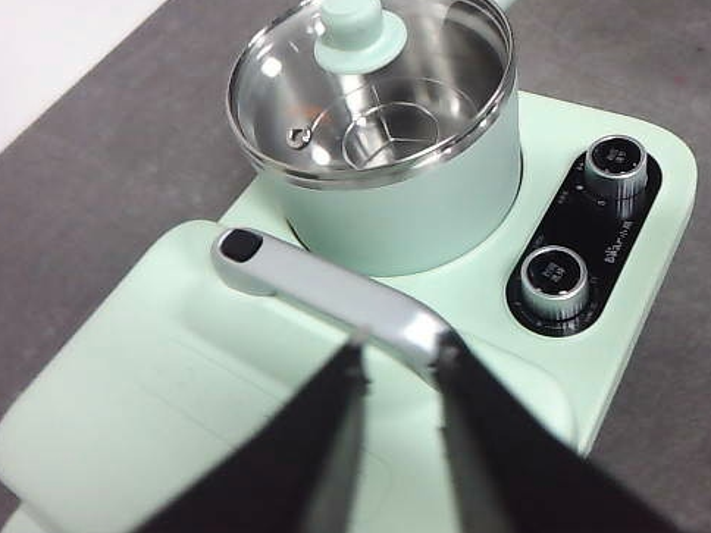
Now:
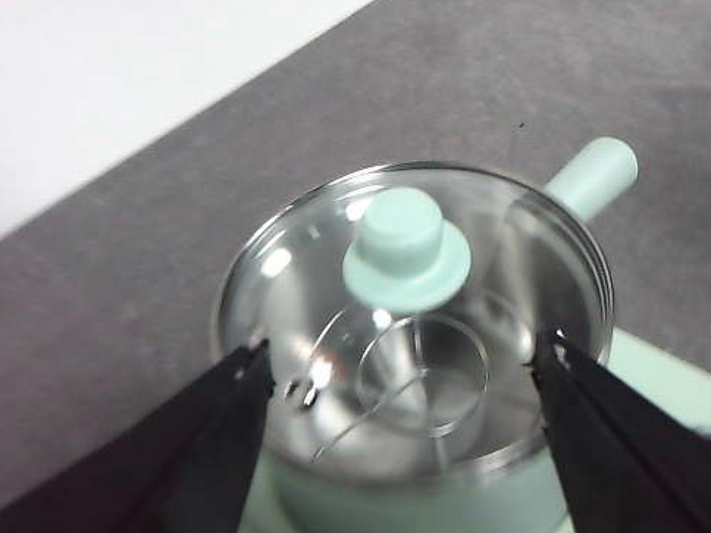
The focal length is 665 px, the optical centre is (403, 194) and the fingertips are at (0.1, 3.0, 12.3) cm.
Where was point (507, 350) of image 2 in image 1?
[450, 114]
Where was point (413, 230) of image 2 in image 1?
[359, 8]
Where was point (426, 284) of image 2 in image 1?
[375, 51]
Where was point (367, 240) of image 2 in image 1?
[327, 23]
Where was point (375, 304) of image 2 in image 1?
[340, 72]
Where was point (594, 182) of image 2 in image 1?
out of view
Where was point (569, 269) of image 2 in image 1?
[483, 37]
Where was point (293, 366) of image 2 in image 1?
[293, 124]
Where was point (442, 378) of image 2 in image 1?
[406, 144]
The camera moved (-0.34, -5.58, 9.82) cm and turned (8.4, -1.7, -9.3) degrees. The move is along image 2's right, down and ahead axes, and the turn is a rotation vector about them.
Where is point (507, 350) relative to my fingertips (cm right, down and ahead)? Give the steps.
In image 1: (450, 114)
Lens distortion: small
With the camera's turn undone = (450, 114) rotated by (-8.4, 1.7, 9.3) degrees = (474, 222)
Parallax in y = 222 − 350 = -128 px
Pixels from centre = 222 − 194 = 28 px
Depth = (focal length × move down − pixels from centre × move ahead) ÷ parallax = (665 × (-5.58) − 28 × 9.82) ÷ (-128) = (-3710.7 − 274.96) ÷ (-128) = -3985.66 ÷ (-128) = 31.1 cm
Right of the camera = (x − centre x) × depth ÷ focal length = (507 − 403) × 31.1 ÷ 665 = 4.9 cm
Down from the camera = (y − centre y) × depth ÷ focal length = (350 − 194) × 31.1 ÷ 665 = 7.3 cm
Offset = (right, down, depth) − fingertips = (4.9, 7.3, 31.1) − (0.1, 3.0, 12.3) = (4.8, 4.3, 18.8) cm
Between the fingers? no
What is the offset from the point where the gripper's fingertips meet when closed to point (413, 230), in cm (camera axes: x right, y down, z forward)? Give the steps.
In image 1: (359, 8)
Lens distortion: small
With the camera's turn undone = (359, 8) rotated by (-8.4, 1.7, 9.3) degrees = (402, 107)
Parallax in y = 107 − 230 = -123 px
Pixels from centre = 107 − 194 = -87 px
Depth = (focal length × move down − pixels from centre × move ahead) ÷ parallax = (665 × (-5.58) − (-87) × 9.82) ÷ (-123) = (-3710.7 − (-854.34)) ÷ (-123) = -2856.36 ÷ (-123) = 23.2 cm
Right of the camera = (x − centre x) × depth ÷ focal length = (413 − 403) × 23.2 ÷ 665 = 0.3 cm
Down from the camera = (y − centre y) × depth ÷ focal length = (230 − 194) × 23.2 ÷ 665 = 1.3 cm
Offset = (right, down, depth) − fingertips = (0.3, 1.3, 23.2) − (0.1, 3.0, 12.3) = (0.2, -1.7, 10.9) cm
Between the fingers? no
